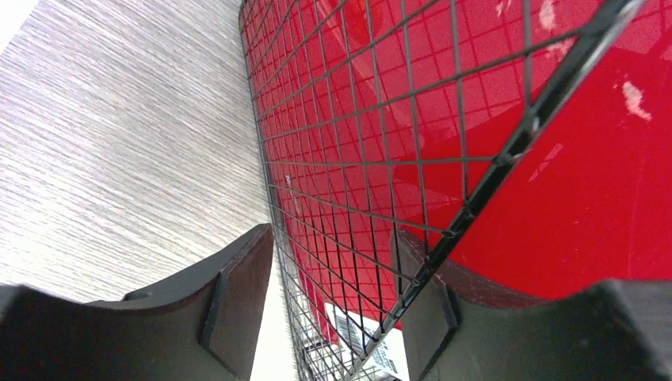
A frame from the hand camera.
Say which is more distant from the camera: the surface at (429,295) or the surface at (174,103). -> The surface at (174,103)
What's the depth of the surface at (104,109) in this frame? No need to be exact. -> 8 inches
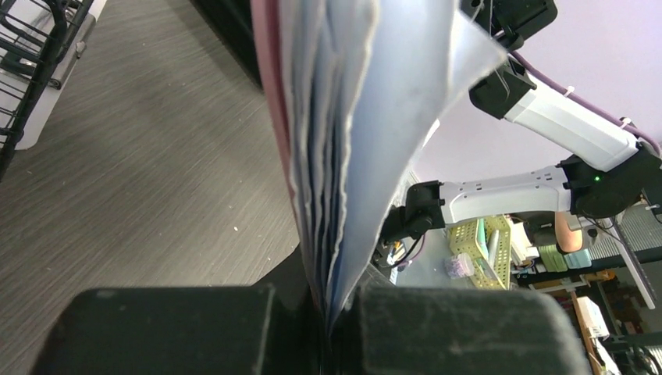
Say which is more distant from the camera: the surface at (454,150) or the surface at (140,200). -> The surface at (454,150)
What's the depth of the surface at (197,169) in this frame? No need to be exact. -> 17 inches
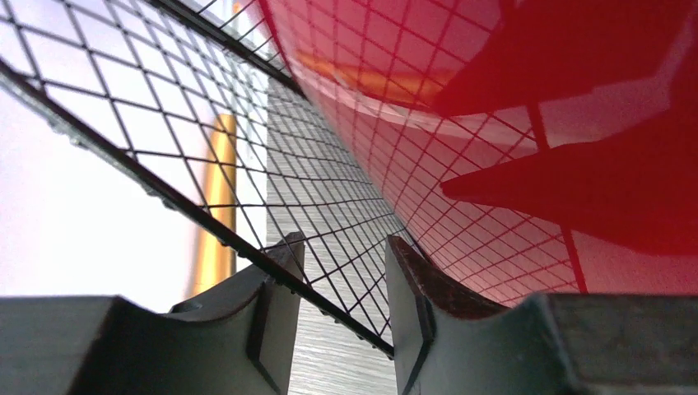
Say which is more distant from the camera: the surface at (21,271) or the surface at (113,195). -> The surface at (113,195)
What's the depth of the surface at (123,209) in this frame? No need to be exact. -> 11 inches
